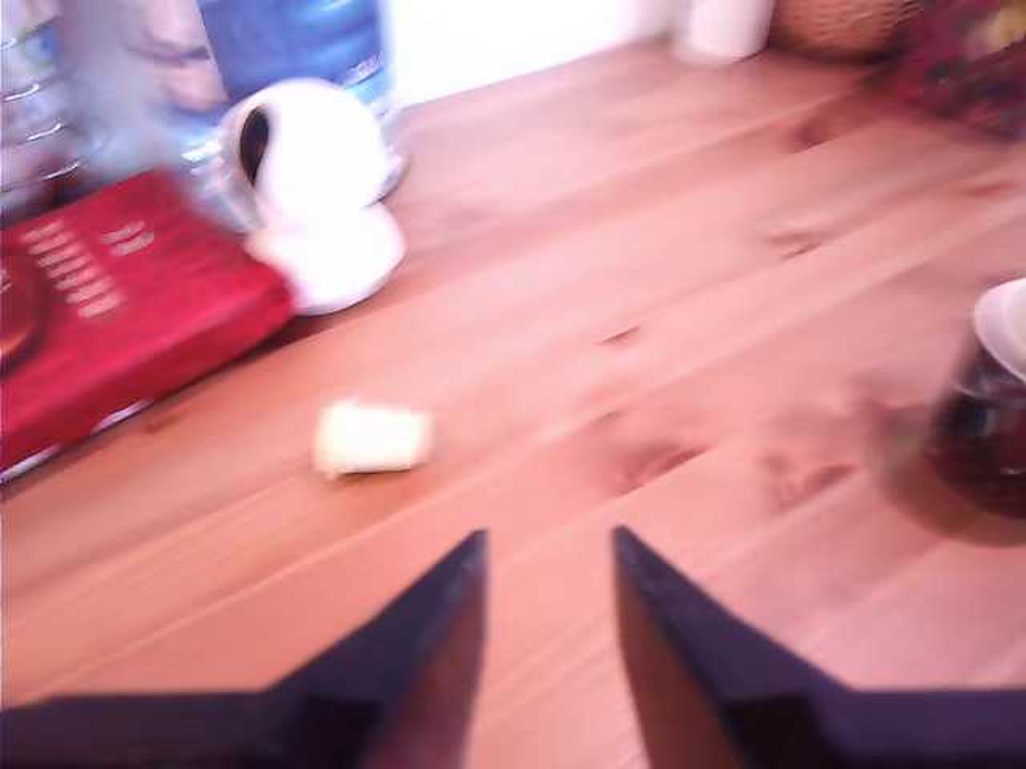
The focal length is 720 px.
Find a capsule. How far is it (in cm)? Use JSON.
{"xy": [372, 438], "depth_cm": 33.4}
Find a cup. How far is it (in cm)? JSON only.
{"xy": [977, 420], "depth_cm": 30.9}
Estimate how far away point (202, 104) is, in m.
0.407
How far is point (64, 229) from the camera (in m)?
0.395
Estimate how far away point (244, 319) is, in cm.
38.0
